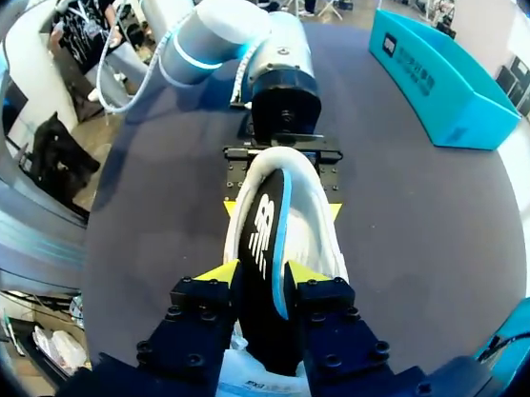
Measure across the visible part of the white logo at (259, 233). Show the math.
Physical size ≈ 4.9 cm
Edges: (256, 264), (265, 195)
Size in the image = sqrt((265 - 256)^2 + (264 - 195)^2) = 70 px
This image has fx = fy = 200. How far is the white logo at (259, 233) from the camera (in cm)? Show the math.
Depth = focal length * physical size / size in the image = 200 * 4.9 / 70 = 14.0 cm
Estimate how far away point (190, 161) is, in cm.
29.0
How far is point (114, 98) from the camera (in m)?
1.127
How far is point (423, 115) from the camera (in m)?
0.276
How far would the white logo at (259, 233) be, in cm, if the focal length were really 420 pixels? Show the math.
Depth = focal length * physical size / size in the image = 420 * 4.9 / 70 = 29.4 cm
